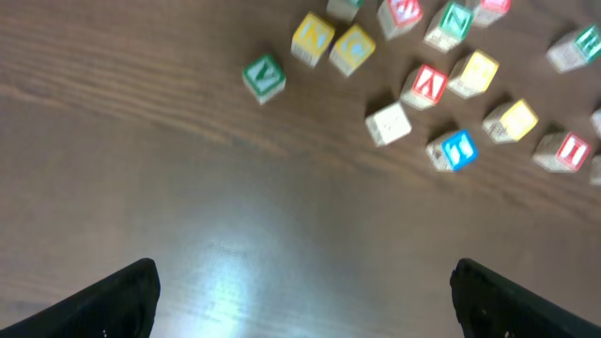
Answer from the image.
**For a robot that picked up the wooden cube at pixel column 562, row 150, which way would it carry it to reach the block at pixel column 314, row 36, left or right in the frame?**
left

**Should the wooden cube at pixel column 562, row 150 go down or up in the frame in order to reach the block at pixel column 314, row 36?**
up

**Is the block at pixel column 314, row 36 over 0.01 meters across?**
Yes.

